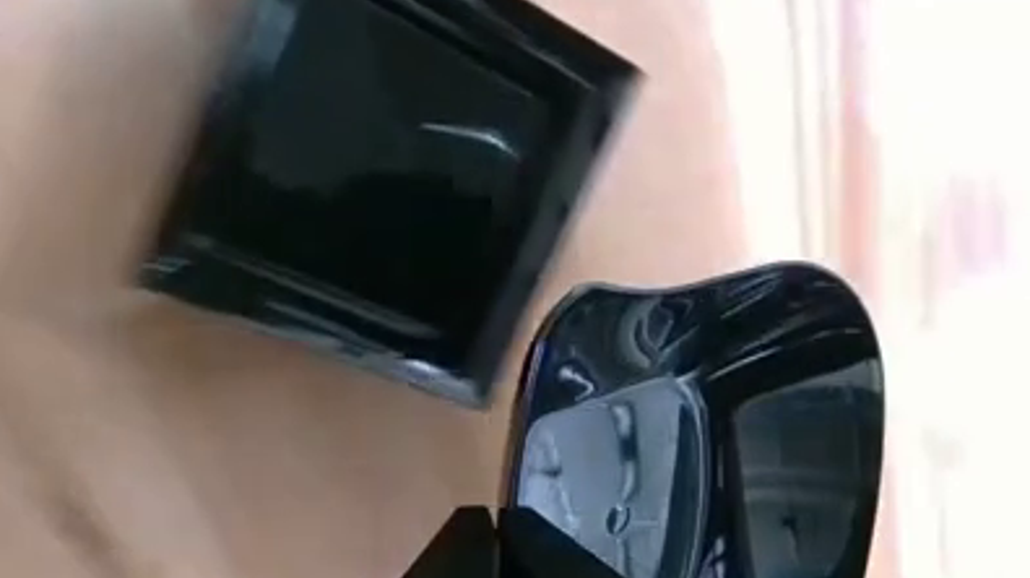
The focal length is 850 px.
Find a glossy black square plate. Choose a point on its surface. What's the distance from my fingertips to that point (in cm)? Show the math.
Where the fingertips would meet: at (504, 540), depth ≈ 10.9 cm
Glossy black square plate: at (388, 173), depth ≈ 14.1 cm
Ahead = object depth - fingertip depth = 14.1 - 10.9 = 3.2 cm
Right of the fingertips ≈ -1.6 cm
Down from the fingertips ≈ -5.6 cm
Distance = sqrt(ahead^2 + right^2 + down^2) = sqrt(3.2^2 + (-1.6)^2 + (-5.6)^2) = 6.6 cm
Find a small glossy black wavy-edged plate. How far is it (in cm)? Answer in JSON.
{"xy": [719, 456], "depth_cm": 12.6}
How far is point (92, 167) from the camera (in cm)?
13.4
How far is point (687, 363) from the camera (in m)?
0.124
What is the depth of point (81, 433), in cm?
14.6
